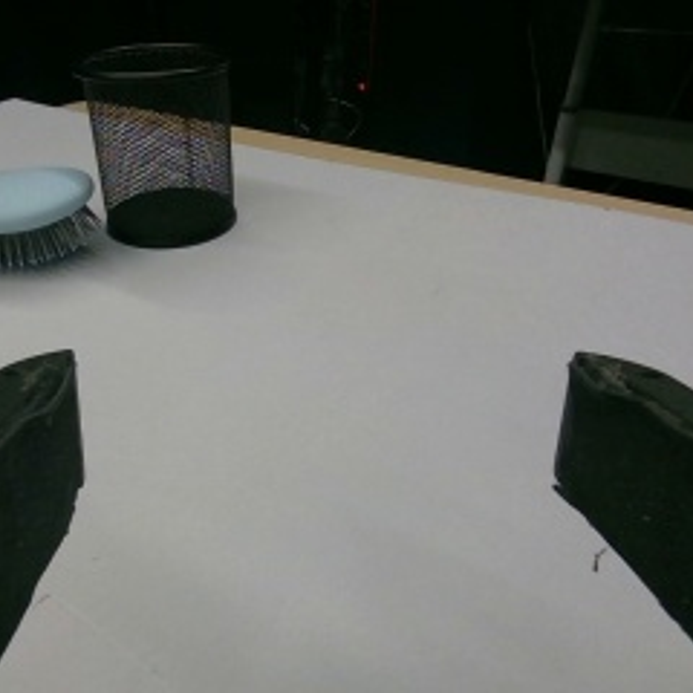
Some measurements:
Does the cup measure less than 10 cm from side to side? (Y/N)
Y

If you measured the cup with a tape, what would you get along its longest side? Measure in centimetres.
12.4

